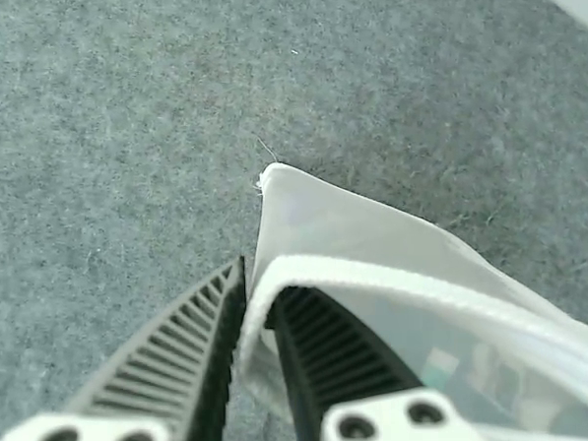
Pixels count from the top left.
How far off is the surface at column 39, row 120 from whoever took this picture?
Depth: 27.3 cm.

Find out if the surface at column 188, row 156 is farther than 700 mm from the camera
Nope

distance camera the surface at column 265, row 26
Roughly 30.1 cm from the viewpoint.

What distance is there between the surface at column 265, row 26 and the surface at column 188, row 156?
About 10.3 cm.

